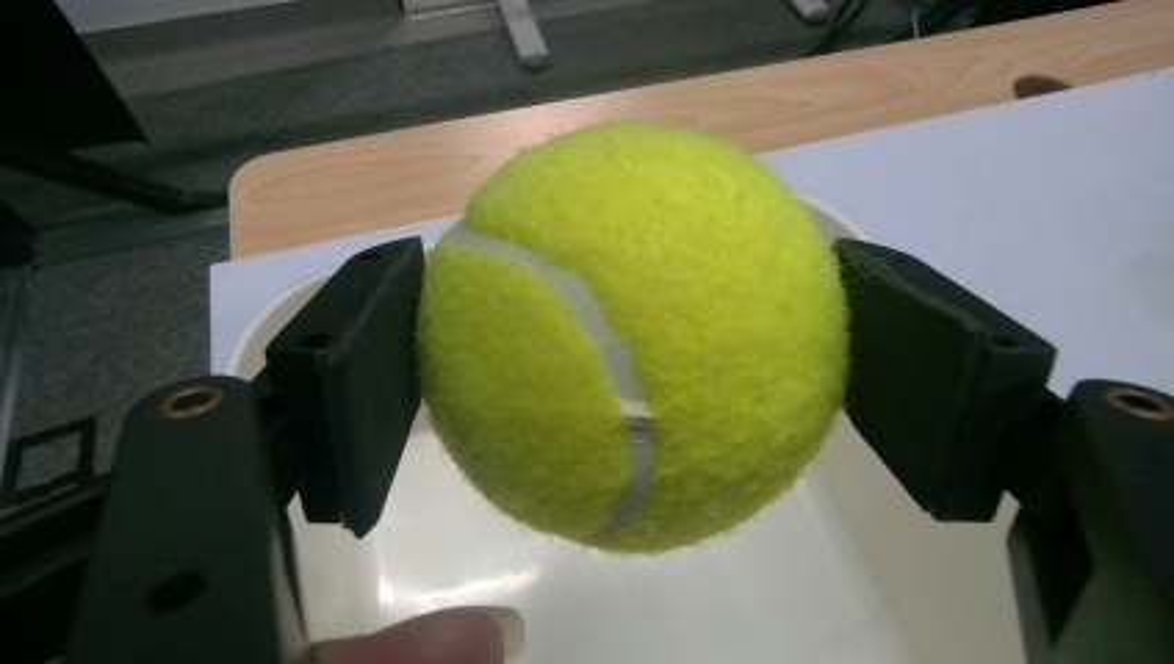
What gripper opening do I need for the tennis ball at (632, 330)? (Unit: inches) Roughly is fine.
2
